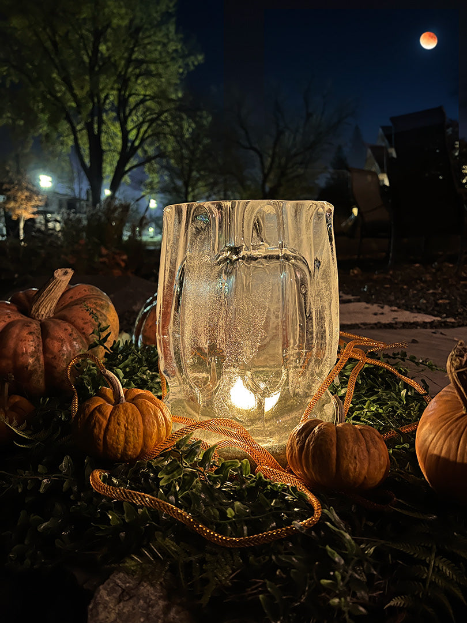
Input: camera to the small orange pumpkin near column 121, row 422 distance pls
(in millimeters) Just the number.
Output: 594
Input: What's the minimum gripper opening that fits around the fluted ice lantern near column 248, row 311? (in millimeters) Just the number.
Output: 156
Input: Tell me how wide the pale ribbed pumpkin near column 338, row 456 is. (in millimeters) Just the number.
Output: 78
